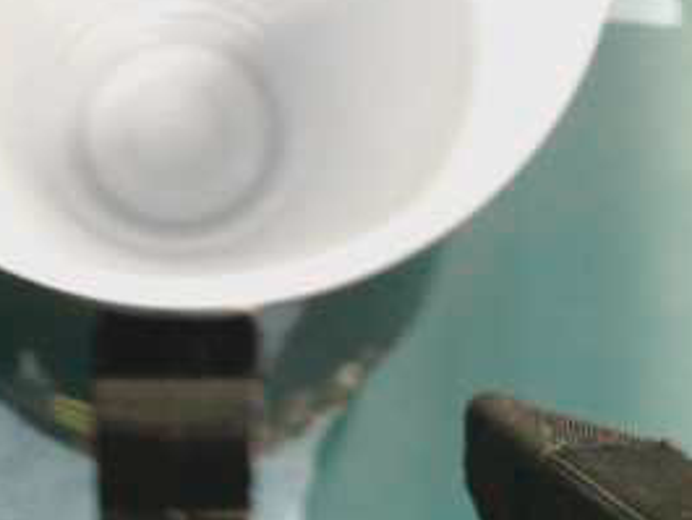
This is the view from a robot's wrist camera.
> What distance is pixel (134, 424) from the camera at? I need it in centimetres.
17.2
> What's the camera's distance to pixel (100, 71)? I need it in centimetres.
22.7
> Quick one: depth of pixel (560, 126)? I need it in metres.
0.252
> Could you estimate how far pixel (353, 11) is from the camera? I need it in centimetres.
20.6
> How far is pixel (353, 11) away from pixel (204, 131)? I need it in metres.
0.033
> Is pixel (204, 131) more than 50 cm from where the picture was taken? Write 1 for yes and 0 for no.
0
